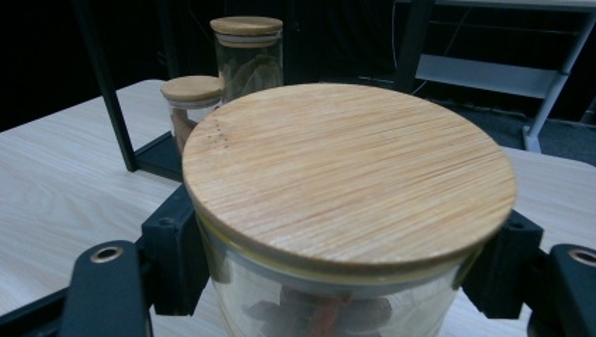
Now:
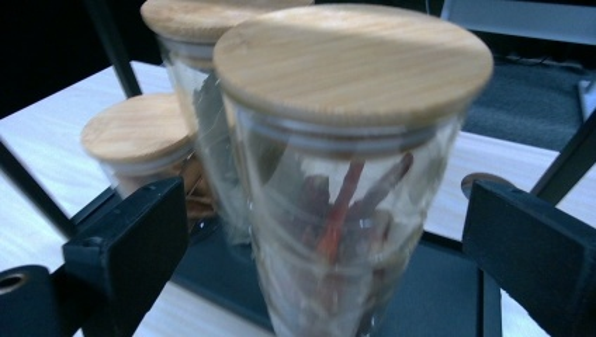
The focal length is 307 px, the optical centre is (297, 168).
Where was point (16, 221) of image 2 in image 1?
[89, 160]
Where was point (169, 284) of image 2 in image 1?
hidden
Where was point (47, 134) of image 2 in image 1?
[99, 118]
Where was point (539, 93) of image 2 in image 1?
[491, 135]
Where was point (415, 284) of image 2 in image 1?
hidden
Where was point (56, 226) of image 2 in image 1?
[125, 152]
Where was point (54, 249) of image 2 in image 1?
[117, 173]
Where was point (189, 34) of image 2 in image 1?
[231, 31]
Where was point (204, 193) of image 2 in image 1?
hidden
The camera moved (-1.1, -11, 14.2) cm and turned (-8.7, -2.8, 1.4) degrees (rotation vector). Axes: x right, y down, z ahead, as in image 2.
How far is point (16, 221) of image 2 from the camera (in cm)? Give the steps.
In image 1: (89, 160)
Lens distortion: small
With the camera's turn undone = (89, 160) rotated by (8.7, 2.8, -1.4) degrees = (107, 119)
Shift in y = 119 − 221 = -102 px
Pixels from centre = 119 − 168 = -49 px
Depth = (focal length × move down − pixels from centre × move ahead) ÷ shift = (307 × (-11) − (-49) × 14.2) ÷ (-102) = (-3377 − (-695.8)) ÷ (-102) = -2681.2 ÷ (-102) = 26.3 cm
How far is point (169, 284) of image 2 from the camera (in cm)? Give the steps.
In image 1: hidden, so can't triangulate
Depth by eye ≈ 21.3 cm
